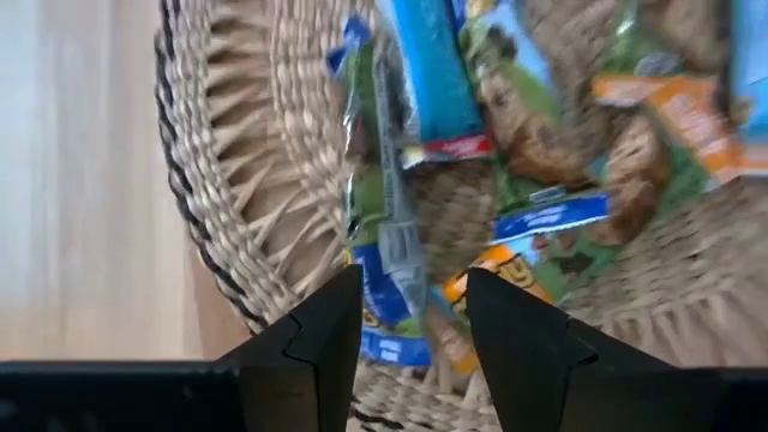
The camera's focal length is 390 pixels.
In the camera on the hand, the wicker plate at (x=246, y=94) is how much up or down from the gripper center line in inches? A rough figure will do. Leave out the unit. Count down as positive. -2
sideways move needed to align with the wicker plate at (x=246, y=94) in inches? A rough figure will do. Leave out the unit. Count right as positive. -3
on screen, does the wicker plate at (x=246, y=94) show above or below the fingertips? above
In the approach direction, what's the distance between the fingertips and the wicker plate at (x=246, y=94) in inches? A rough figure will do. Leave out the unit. 4
